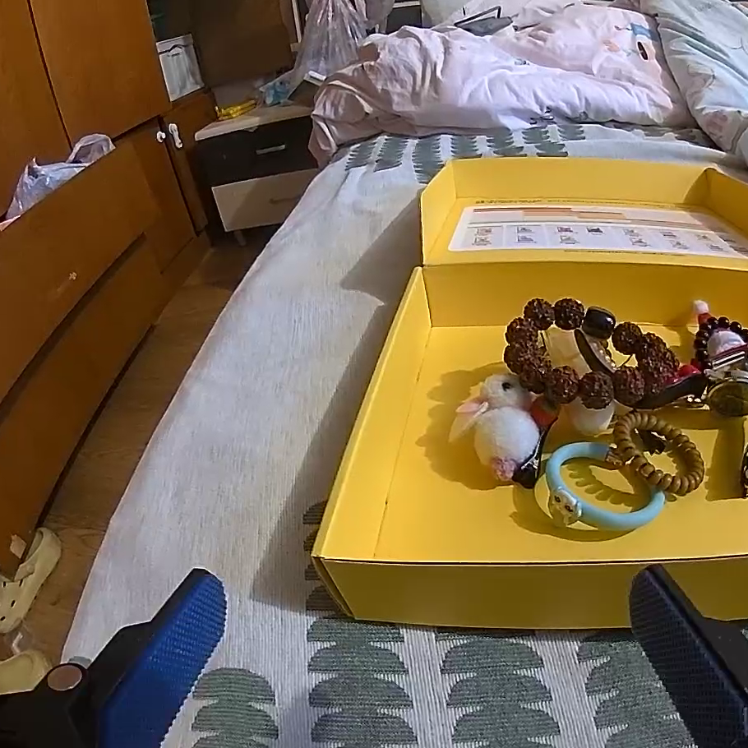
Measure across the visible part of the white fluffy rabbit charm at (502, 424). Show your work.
True span ~ 4.6 cm
Edges: (471, 397), (534, 452)
Apparent span = sqrt((534 - 471)**2 + (452 - 397)**2) = 84 px
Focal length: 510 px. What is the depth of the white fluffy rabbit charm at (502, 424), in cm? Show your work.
Distance = focal length * true span / apparent span = 510 * 4.6 / 84 = 27.9 cm
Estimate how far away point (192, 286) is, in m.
1.417
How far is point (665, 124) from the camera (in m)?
0.756
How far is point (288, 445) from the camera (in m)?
0.310
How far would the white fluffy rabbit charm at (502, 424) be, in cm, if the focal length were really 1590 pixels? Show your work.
Distance = focal length * true span / apparent span = 1590 * 4.6 / 84 = 87.1 cm
